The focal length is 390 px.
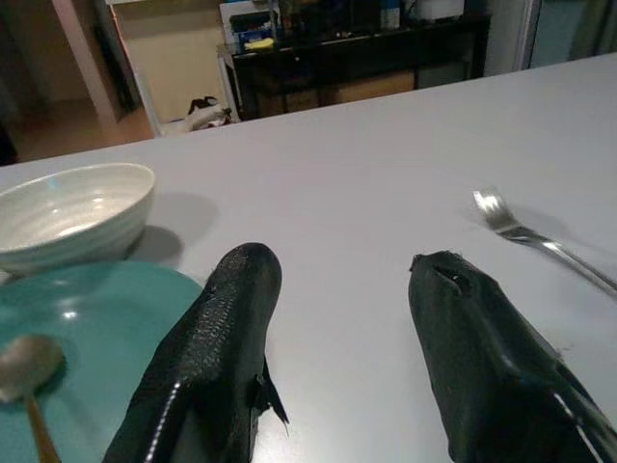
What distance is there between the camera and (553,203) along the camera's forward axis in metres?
0.360

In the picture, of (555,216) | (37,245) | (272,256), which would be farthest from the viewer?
(555,216)

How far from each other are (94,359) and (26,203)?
197mm

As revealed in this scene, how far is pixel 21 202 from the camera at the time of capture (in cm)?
34.9

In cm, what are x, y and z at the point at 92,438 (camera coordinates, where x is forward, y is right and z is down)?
(19.4, -11.0, 10.3)

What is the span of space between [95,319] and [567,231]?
14.42 inches

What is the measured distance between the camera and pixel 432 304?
8.7 cm

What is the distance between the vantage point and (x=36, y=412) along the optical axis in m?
0.200

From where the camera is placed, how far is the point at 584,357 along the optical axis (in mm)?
223

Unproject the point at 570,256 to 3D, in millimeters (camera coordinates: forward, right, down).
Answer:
(295, 196, 19)

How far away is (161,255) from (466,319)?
32.6 centimetres

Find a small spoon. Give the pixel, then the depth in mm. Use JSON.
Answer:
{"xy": [28, 371], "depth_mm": 221}

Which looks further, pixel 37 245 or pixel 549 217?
pixel 549 217

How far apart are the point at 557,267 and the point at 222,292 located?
0.951ft

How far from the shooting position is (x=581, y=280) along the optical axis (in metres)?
0.273

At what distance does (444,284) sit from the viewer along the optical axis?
8.2 cm

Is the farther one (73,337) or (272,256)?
(73,337)

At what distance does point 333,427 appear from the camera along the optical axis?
198 millimetres
